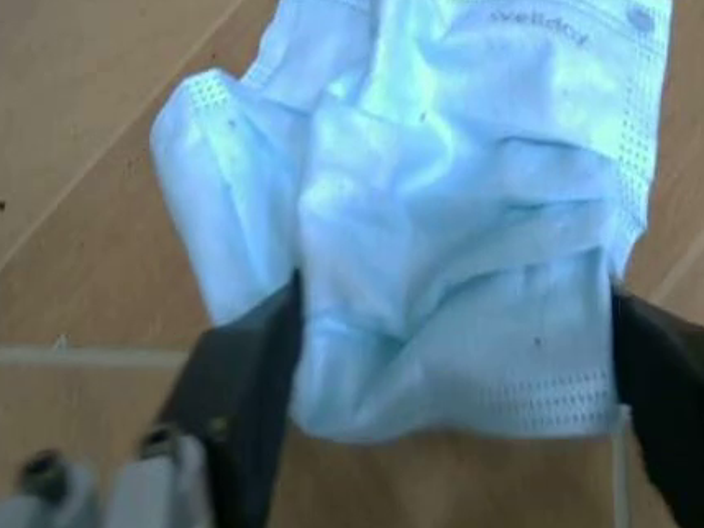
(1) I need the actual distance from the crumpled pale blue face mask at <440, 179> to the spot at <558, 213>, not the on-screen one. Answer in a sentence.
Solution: Taking depth into account, the crumpled pale blue face mask at <440, 179> and the spot at <558, 213> are 0.03m apart.
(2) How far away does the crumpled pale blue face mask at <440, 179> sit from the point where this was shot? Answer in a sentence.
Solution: In this image, the depth of the crumpled pale blue face mask at <440, 179> is roughly 0.14m.
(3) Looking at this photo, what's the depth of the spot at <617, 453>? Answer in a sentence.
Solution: The distance from the camera to the spot at <617, 453> comes out to 0.13m.
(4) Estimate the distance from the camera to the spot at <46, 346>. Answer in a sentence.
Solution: Looking through the camera, the spot at <46, 346> is about 0.19m away.
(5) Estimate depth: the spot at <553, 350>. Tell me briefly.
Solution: Measured from the camera, the spot at <553, 350> is 0.12m away.
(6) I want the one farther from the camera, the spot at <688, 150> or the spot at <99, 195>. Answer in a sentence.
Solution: Of the spot at <688, 150> and the spot at <99, 195>, the more distant from the viewpoint is the spot at <99, 195>.
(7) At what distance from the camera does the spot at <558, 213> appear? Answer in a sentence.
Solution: Relative to the camera, the spot at <558, 213> sits at a depth of 0.13m.
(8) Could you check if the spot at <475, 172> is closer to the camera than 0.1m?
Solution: nope
